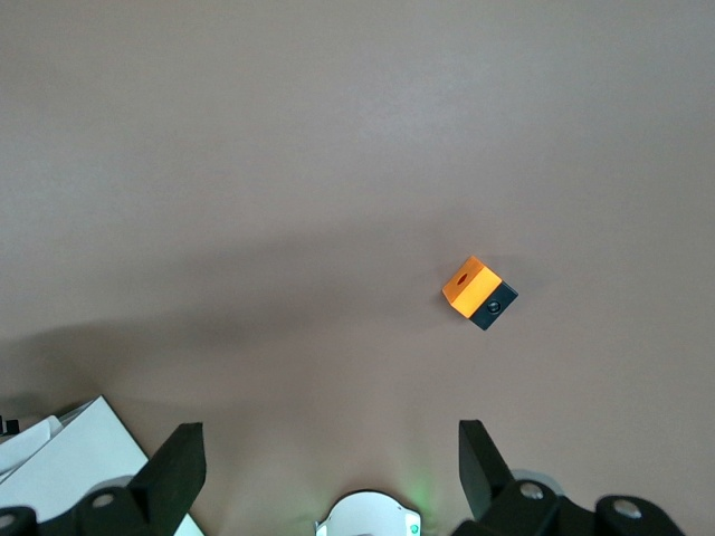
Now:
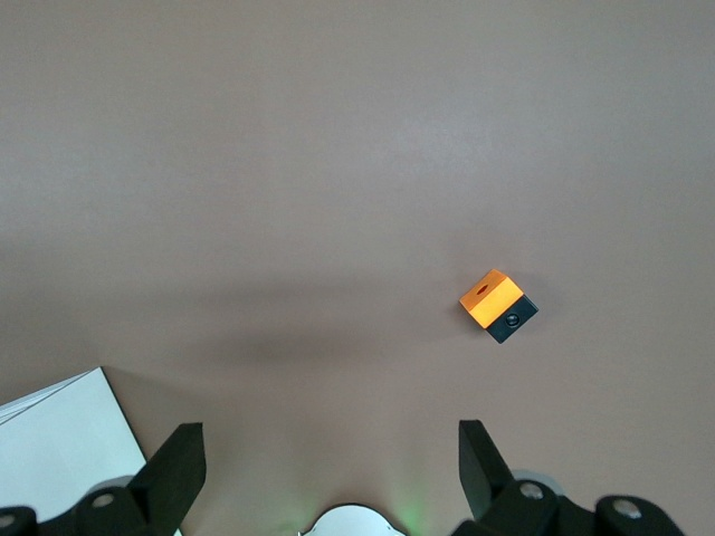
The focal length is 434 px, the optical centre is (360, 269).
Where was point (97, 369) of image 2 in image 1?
[99, 398]
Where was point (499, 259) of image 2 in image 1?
[477, 244]
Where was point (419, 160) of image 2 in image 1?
[386, 156]
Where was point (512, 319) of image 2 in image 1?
[493, 306]
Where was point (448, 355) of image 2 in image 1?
[437, 343]
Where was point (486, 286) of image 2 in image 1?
[465, 275]
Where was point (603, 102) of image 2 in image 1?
[565, 75]
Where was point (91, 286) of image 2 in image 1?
[79, 319]
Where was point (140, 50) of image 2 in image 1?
[85, 77]
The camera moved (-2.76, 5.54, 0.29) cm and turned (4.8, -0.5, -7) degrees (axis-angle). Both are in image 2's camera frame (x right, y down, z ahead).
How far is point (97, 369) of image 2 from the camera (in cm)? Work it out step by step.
Same point in image 1: (99, 398)
Lens distortion: small
Corrected for the turn = (99, 398) rotated by (-4.8, 0.5, 7) degrees = (81, 404)
Disparity in y = 404 − 369 = 35 px
Pixels from centre = 404 − 269 = 135 px
Depth = (focal length × move down − pixels from centre × move ahead) / disparity = (434 × 5.54 − 135 × 0.29) / 35 = (2404.36 − 39.15) / 35 = 2365.21 / 35 = 67.6 cm
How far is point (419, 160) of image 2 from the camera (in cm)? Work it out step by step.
Same point in image 1: (386, 156)
Lens distortion: small
Corrected for the turn = (386, 156) rotated by (-4.8, 0.5, 7) degrees = (400, 198)
Disparity in y = 198 − 160 = 38 px
Pixels from centre = 198 − 269 = -71 px
Depth = (focal length × move down − pixels from centre × move ahead) / disparity = (434 × 5.54 − (-71) × 0.29) / 38 = (2404.36 − (-20.59)) / 38 = 2424.95 / 38 = 63.8 cm
